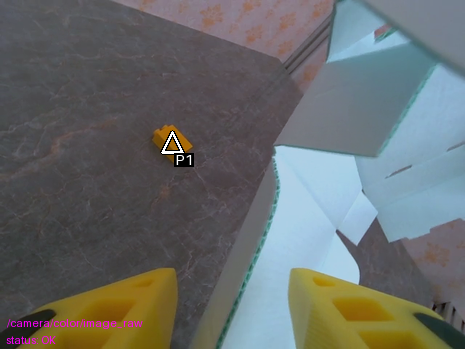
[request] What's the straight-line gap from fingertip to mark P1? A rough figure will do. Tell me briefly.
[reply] Looks like 27 centimetres.
